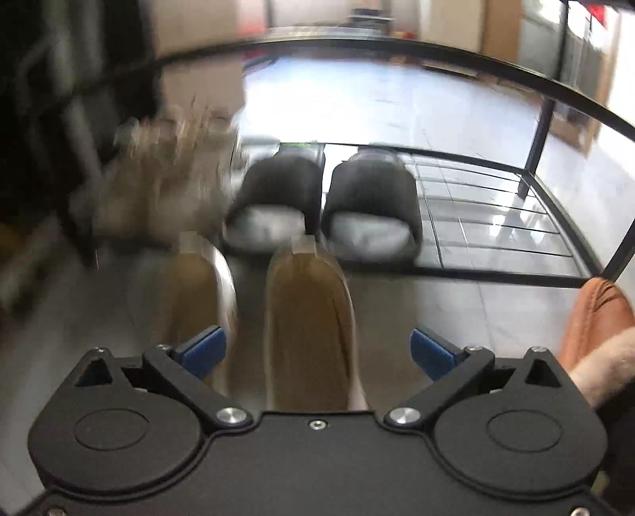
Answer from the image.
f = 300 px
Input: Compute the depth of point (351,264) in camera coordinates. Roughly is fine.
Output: 28 cm from the camera.
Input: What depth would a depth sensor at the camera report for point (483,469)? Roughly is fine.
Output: That's 4 cm.
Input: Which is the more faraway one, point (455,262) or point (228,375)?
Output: Looks like point (455,262).
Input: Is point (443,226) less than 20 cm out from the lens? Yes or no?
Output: No
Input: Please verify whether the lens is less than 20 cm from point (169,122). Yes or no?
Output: No
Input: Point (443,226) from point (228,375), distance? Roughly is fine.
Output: Close to 36 cm.
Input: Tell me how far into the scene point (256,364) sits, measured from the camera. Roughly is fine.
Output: 27 cm from the camera.
